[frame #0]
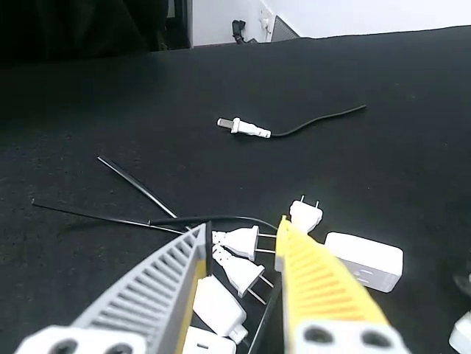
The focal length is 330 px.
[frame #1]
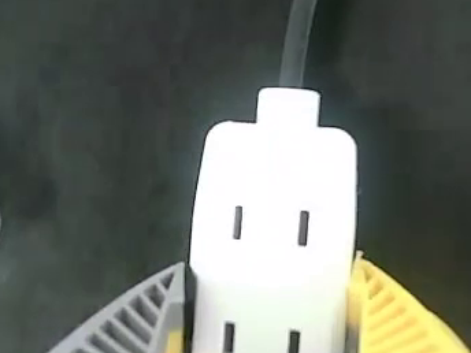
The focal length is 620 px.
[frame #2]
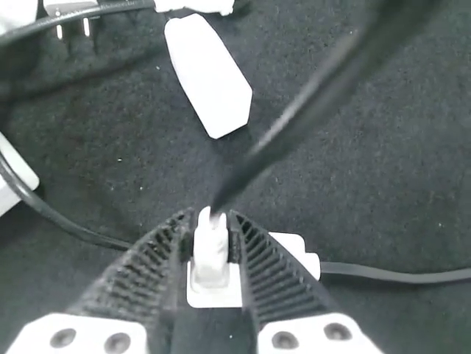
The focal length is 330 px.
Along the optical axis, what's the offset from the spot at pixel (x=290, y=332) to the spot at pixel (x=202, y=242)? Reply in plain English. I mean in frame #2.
The spot at pixel (x=202, y=242) is 4 cm farther back.
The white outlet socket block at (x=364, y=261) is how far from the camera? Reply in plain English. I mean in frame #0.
Around 22 cm.
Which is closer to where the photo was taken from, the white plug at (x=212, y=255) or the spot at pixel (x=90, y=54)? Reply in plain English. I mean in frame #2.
Should be the white plug at (x=212, y=255).
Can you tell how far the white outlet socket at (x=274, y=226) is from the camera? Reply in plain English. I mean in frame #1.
The camera is 11 cm from the white outlet socket at (x=274, y=226).
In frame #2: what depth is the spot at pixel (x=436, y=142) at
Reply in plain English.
The depth is 16 cm.
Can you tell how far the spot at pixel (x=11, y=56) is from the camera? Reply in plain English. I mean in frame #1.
Its depth is about 14 cm.
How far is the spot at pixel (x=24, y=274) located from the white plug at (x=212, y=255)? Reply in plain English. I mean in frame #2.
That's roughly 9 cm.
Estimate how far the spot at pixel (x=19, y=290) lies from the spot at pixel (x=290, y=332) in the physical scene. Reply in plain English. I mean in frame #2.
About 12 cm, straight-line.
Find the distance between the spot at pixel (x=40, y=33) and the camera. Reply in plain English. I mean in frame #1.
Somewhere near 14 cm.
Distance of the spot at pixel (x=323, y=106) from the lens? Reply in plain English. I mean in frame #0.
Close to 38 cm.
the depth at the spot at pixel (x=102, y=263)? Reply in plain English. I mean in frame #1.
Roughly 14 cm from the viewpoint.
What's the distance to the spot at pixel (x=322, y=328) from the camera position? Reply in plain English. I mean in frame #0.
Maybe 7 cm.
